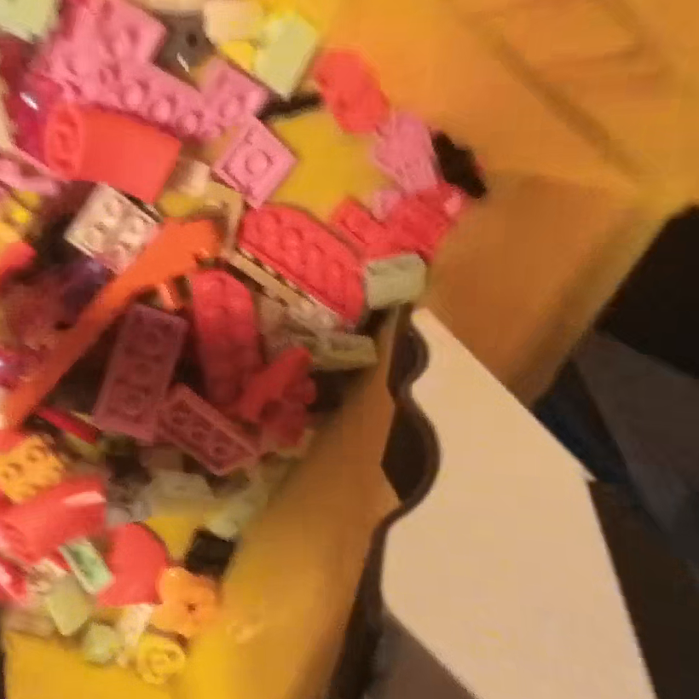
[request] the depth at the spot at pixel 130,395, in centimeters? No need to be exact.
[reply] Depth: 17 cm.
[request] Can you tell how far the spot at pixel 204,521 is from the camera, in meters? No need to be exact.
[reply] Around 0.21 m.
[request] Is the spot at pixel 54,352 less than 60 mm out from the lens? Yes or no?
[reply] no
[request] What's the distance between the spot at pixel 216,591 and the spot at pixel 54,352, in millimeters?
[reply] About 99 mm.
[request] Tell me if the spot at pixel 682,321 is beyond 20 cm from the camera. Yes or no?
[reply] yes
